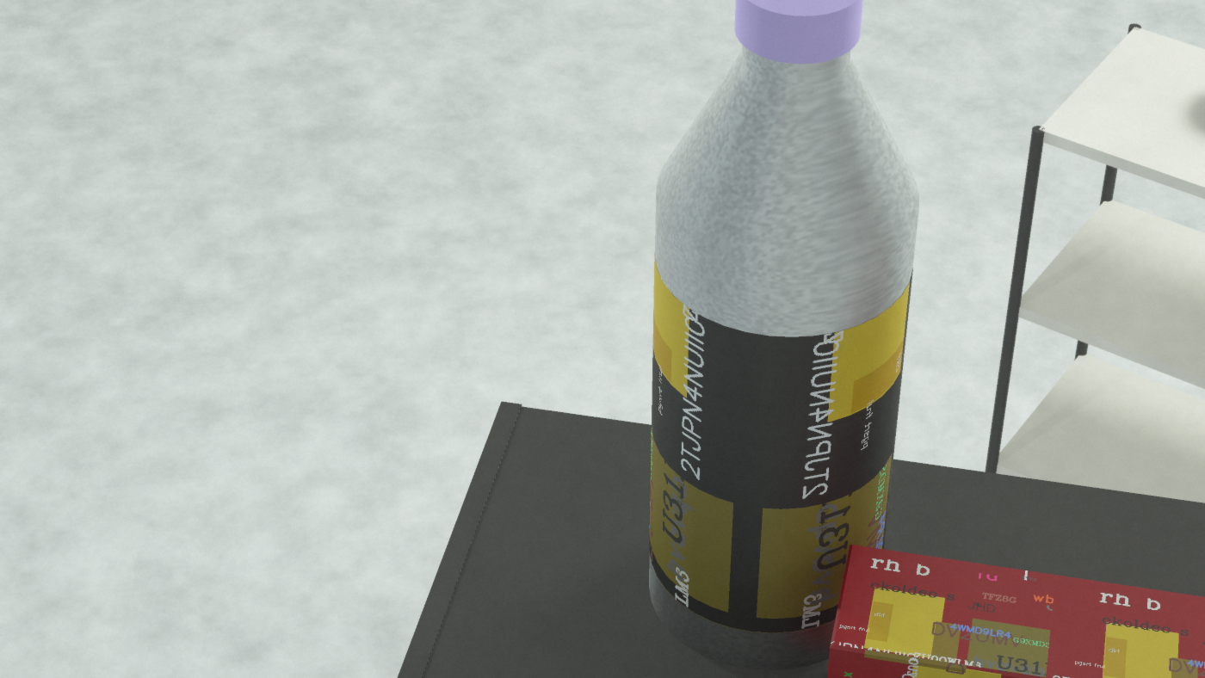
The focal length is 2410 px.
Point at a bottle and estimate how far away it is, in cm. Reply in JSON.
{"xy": [776, 341], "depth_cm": 59.1}
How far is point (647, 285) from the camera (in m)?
3.004
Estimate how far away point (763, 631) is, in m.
0.656
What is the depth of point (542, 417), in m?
0.748
